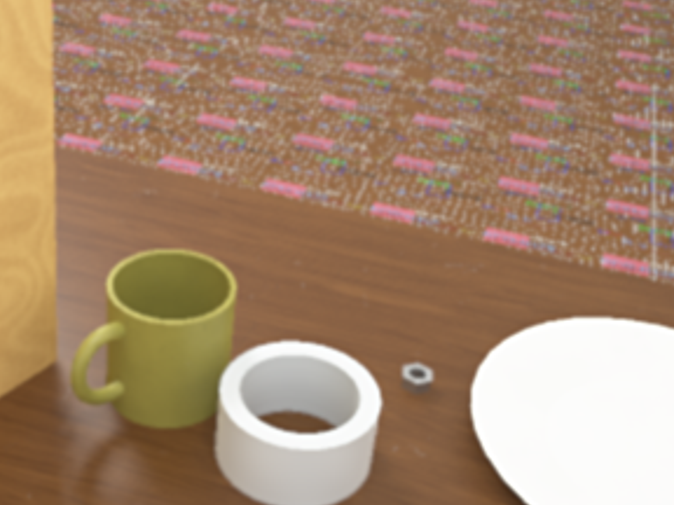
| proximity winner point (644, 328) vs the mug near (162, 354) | the mug near (162, 354) |
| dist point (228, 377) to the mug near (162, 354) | 4.3 cm |
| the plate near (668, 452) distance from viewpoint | 75.0 cm |
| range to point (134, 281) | 73.7 cm |
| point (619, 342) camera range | 83.0 cm |
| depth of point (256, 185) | 284.7 cm |
